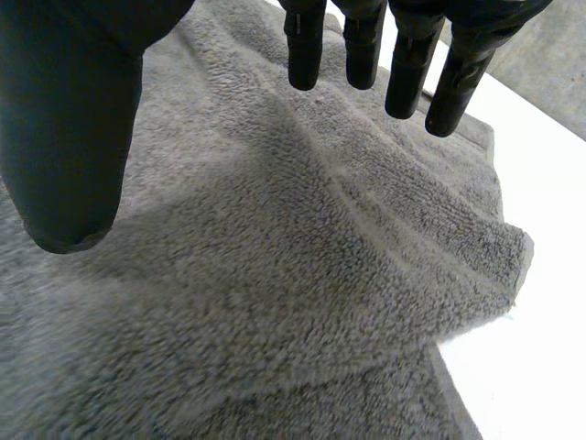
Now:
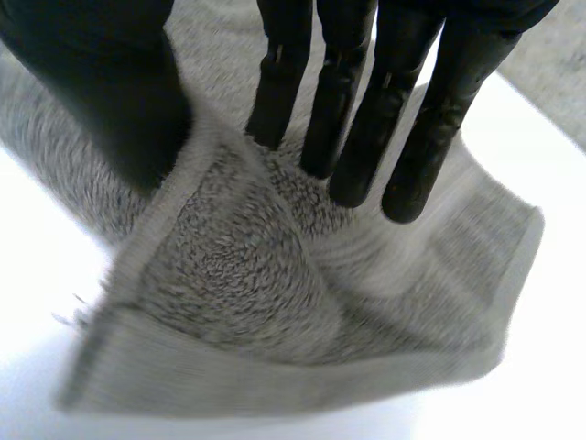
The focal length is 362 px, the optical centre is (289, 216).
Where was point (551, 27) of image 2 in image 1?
out of view
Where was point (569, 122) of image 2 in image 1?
out of view
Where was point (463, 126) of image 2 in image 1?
[569, 194]
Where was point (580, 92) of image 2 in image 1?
out of view
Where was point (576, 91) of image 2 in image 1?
out of view
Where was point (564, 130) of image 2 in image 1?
out of view
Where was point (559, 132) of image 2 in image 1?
out of view
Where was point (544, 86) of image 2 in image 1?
out of view
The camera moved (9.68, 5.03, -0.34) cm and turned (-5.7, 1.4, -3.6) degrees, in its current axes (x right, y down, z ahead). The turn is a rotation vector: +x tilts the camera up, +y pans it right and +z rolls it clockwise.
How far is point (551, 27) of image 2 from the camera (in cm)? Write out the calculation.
Same point in image 1: out of view, so can't triangulate
Estimated depth: about 50.1 cm
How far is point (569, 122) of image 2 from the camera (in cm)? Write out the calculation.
Same point in image 1: out of view, so can't triangulate
Estimated depth: about 51.8 cm
